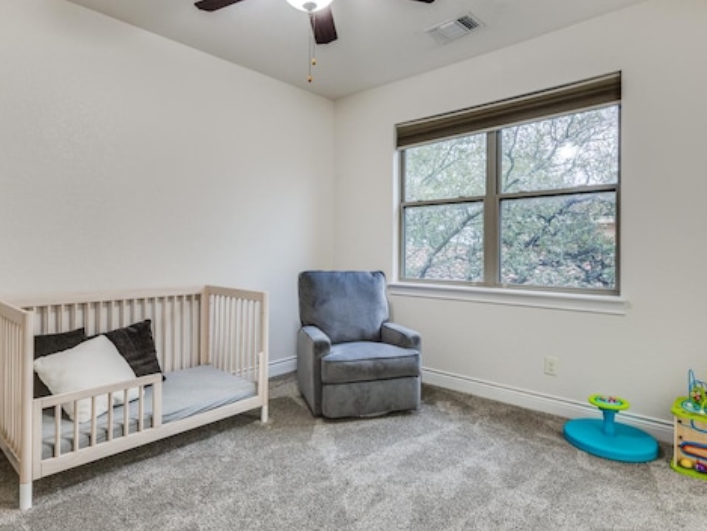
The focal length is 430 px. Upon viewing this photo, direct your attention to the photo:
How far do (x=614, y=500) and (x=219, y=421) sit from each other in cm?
202

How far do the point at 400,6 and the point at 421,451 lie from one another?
241 centimetres

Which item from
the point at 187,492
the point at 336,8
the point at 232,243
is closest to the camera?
the point at 187,492

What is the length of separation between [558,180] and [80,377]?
294 centimetres

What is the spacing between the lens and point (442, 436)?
8.16ft

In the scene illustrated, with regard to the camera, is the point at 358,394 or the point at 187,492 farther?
the point at 358,394

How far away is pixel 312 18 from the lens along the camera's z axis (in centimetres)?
192

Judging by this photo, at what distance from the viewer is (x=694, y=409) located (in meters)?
2.20

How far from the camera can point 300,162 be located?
3.69 m

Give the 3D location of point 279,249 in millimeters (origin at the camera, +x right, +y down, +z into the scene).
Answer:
(-618, -134, 3553)

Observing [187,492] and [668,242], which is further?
[668,242]

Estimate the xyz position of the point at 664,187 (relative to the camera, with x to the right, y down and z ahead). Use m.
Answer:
(1.67, -0.42, 2.42)

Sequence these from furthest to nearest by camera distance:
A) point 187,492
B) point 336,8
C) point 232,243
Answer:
point 232,243 > point 336,8 > point 187,492

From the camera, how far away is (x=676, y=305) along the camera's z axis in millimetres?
2419

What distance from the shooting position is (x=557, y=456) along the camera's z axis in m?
2.28

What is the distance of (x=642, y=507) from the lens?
1.86 meters

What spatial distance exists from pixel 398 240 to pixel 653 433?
6.76ft

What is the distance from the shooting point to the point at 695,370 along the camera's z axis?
238cm

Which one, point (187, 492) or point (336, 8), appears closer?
point (187, 492)

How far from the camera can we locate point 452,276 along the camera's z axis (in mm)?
3392

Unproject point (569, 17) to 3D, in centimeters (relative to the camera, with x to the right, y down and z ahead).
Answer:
(126, -146, 257)

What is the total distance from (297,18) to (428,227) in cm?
179

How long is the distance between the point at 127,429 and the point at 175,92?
2087 mm
